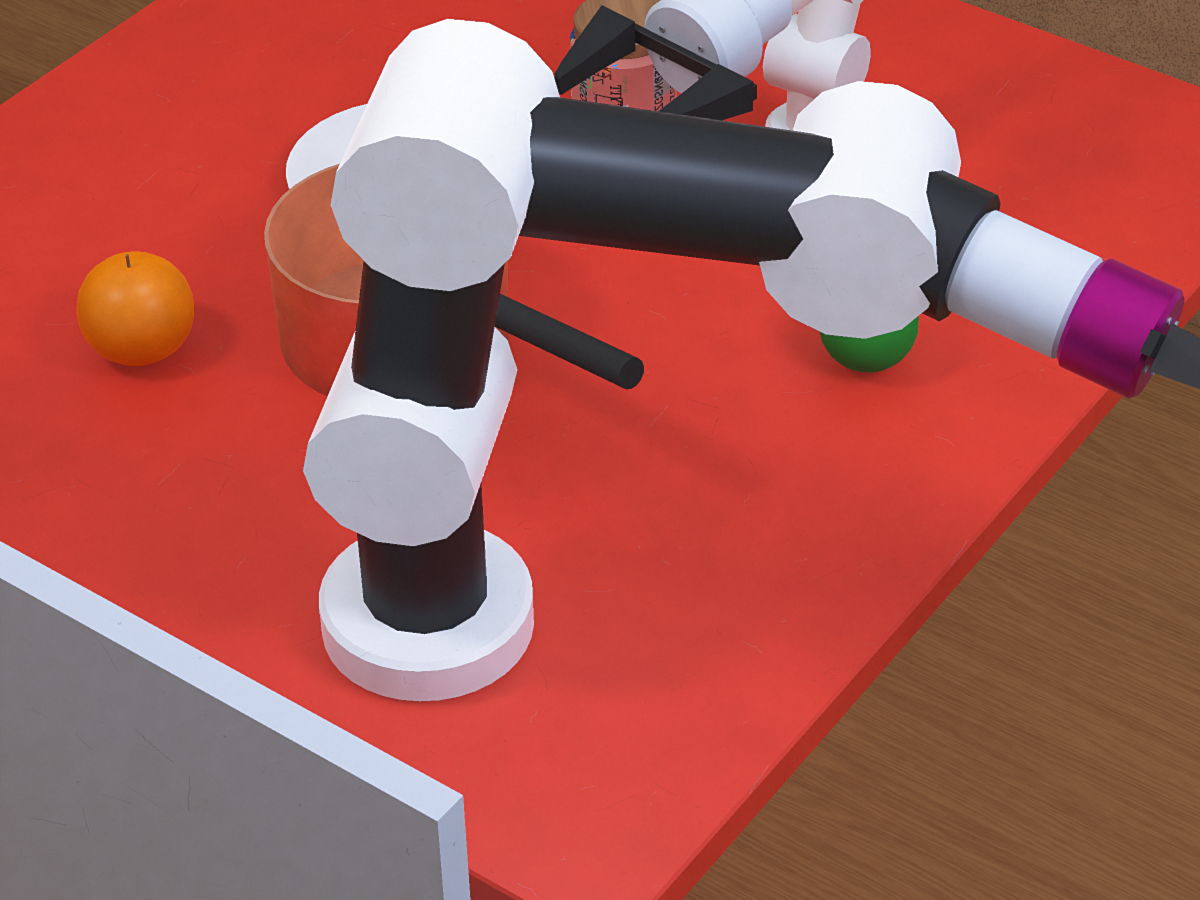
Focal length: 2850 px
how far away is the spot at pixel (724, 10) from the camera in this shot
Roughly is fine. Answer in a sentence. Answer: It's roughly 1.9 metres from the lens.
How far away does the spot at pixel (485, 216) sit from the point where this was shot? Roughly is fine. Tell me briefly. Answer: About 1.5 metres from the camera.
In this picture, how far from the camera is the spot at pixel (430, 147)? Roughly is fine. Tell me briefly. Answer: About 1.5 metres from the camera.
